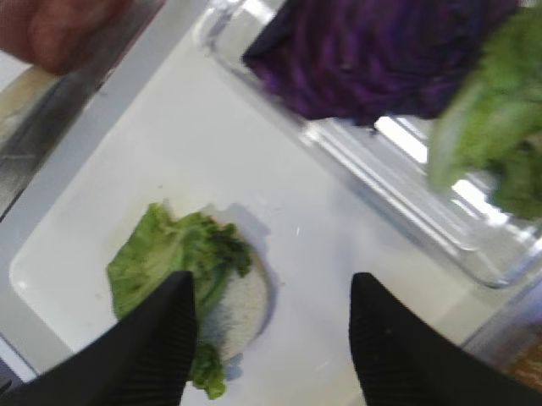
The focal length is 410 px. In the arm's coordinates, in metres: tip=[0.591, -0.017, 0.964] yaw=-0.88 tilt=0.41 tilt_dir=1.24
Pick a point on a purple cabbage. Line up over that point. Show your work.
Purple cabbage: pixel (362, 61)
Going straight down, the gripper lands at: (320, 236)
Gap right in the image ≈ 0.024 m
Gap up in the image ≈ 0.093 m
Image right, in the arm's axes = (cos(yaw), sin(yaw)) = (cos(-0.88), sin(-0.88)) = (0.637, -0.771)
Image up, in the arm's axes = (-sin(yaw), cos(yaw)) = (0.771, 0.637)
Move = gap right · image right + gap up · image up = 0.024 · (0.637, -0.771) + 0.093 · (0.771, 0.637) = (0.087, 0.041) m
Goal = tip + move = (0.591, -0.017) + (0.087, 0.041) = (0.678, 0.024) m
Length of the move = √(0.087² + 0.041²) = 0.096 m
Already lined up (within 0.02 m)? 0.096 ≥ 0.02, so no
